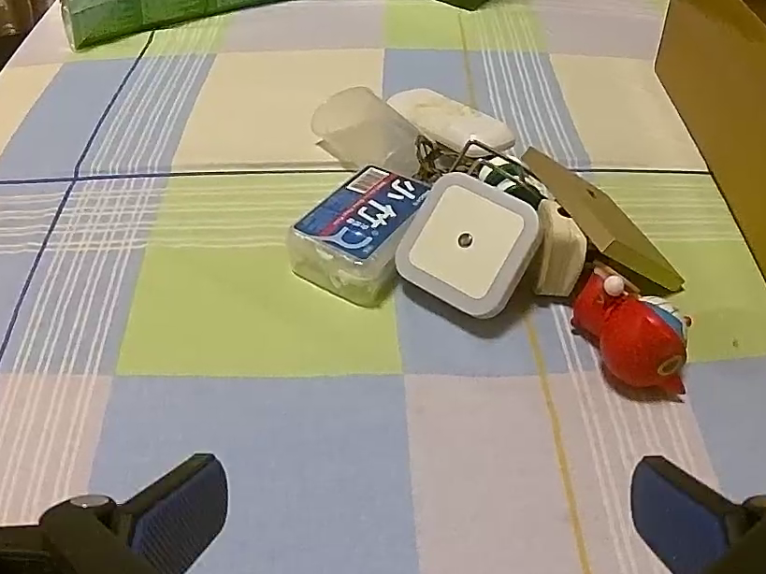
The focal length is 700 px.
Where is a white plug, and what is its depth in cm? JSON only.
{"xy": [560, 251], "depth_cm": 35.9}
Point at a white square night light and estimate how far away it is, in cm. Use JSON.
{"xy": [467, 245], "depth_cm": 36.1}
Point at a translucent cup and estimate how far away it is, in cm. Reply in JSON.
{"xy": [361, 124], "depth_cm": 45.2}
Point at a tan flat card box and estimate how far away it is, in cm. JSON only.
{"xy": [599, 218], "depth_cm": 36.3}
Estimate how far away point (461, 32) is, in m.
0.614
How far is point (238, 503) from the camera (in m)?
0.289
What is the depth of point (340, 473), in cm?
30.4
